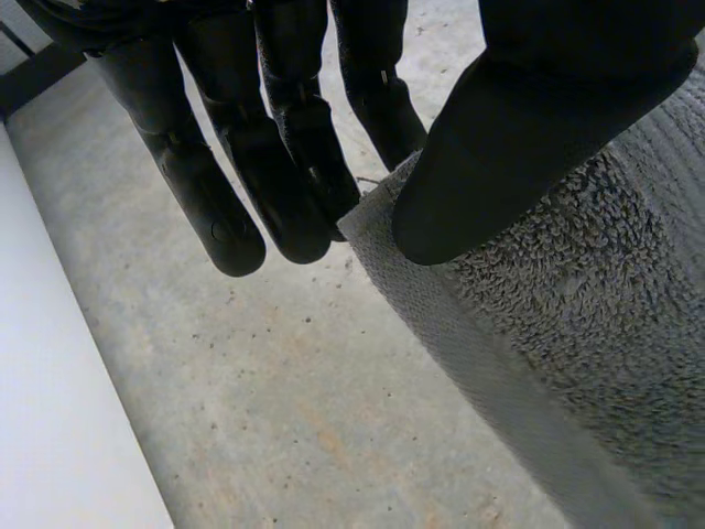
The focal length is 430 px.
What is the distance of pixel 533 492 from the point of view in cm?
47.4

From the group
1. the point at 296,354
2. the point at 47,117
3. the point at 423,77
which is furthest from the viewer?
the point at 47,117

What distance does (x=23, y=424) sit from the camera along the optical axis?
0.51 m

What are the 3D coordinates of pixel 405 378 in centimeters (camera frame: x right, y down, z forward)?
(6.8, 14.3, 55.9)

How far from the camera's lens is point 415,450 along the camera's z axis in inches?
20.43

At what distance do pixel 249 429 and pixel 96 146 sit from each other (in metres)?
0.78

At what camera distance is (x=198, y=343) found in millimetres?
671

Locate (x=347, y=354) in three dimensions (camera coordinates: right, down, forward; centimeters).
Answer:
(-0.8, 11.8, 59.2)

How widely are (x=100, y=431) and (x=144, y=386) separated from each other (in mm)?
85

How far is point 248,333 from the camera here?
0.65 m

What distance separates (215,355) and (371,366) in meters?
0.24

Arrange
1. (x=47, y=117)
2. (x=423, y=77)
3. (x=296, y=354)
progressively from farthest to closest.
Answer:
(x=47, y=117) → (x=423, y=77) → (x=296, y=354)

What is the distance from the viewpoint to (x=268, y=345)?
24.84 inches

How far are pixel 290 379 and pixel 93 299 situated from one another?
0.44 metres

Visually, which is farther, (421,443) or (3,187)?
(3,187)

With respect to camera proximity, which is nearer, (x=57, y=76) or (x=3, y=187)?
(x=3, y=187)

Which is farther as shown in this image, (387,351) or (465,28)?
(465,28)

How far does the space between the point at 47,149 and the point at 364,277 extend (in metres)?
0.90

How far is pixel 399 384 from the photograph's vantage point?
55.8 centimetres

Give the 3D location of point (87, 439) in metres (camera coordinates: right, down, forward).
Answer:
(-0.357, 0.230, 0.575)

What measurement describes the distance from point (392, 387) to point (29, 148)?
108.2 cm

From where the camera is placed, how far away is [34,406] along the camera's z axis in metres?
0.55

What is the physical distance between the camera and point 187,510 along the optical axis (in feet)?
1.85
